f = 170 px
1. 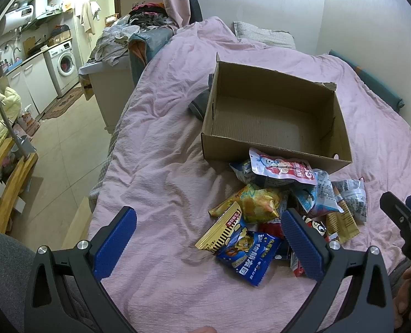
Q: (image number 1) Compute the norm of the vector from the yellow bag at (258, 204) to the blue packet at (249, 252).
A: Estimated: 6.4 cm.
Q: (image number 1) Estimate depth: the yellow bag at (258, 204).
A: Depth: 20.3 cm.
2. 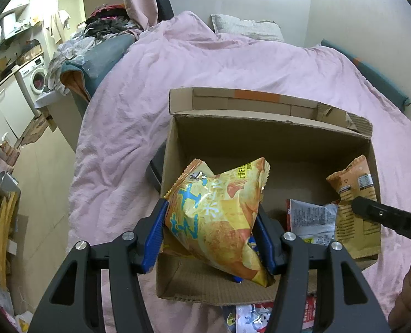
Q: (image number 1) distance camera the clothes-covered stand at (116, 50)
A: Around 58.0 cm.
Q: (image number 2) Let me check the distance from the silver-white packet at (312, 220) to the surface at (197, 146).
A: roughly 19.2 cm
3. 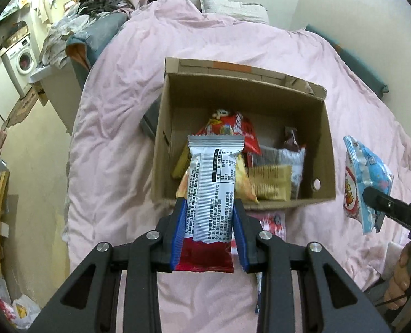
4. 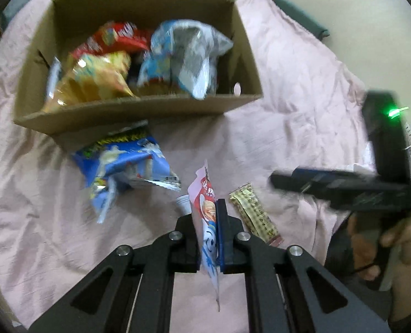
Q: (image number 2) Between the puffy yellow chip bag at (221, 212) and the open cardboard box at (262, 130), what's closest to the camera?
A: The puffy yellow chip bag is nearer.
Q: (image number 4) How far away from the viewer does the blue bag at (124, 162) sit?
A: 13.8 cm, roughly.
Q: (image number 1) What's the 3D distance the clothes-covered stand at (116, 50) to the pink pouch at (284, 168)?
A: Estimated: 84.4 cm.
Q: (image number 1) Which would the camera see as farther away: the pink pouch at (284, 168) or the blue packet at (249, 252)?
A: The pink pouch is deeper.
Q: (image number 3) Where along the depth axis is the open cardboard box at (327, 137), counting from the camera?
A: Its depth is about 24.2 cm.
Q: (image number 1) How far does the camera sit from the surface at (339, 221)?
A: About 22.3 cm from the camera.
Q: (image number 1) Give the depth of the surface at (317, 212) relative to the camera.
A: Its depth is about 21.1 cm.
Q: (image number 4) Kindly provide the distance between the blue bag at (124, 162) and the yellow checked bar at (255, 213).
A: It comes to 16.4 cm.
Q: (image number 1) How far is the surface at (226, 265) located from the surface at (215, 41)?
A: Close to 105.6 cm.
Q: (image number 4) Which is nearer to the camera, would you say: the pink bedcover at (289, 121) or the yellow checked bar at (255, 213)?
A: The yellow checked bar, by the look of it.
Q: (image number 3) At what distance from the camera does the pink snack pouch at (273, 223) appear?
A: That's 21.4 cm.
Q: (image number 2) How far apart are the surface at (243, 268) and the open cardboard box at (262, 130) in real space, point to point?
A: They're about 14.8 cm apart.
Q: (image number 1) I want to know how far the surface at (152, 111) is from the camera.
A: Depth: 41.9 cm.
